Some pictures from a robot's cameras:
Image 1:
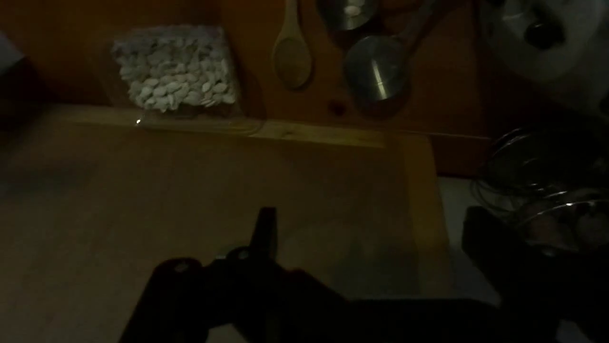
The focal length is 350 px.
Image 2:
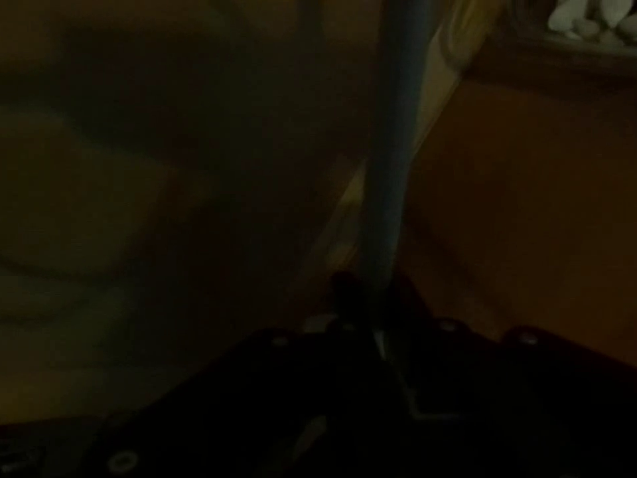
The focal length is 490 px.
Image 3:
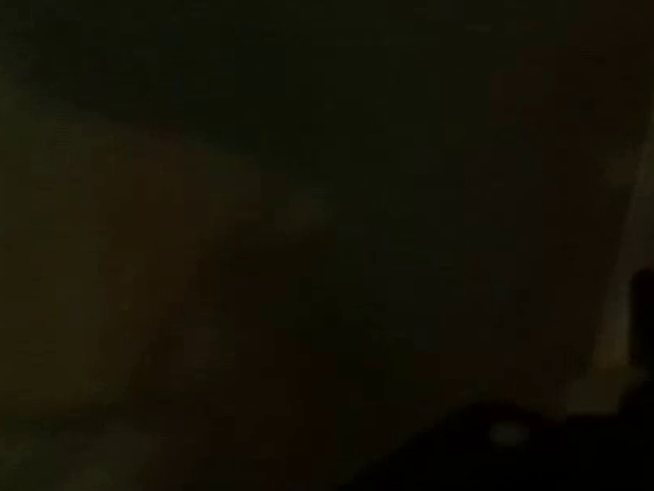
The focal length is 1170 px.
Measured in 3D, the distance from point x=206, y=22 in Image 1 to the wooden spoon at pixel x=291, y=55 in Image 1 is 118 millimetres.
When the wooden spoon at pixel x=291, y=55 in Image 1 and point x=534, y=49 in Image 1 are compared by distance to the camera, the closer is point x=534, y=49 in Image 1.
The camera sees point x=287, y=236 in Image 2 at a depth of 296 millimetres.
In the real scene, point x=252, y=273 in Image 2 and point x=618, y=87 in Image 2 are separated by 216 millimetres, point to point.
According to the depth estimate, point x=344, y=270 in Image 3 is 278 millimetres from the camera.
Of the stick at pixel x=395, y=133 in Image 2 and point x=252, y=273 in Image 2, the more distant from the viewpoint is point x=252, y=273 in Image 2.
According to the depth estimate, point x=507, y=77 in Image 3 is 281 millimetres from the camera.
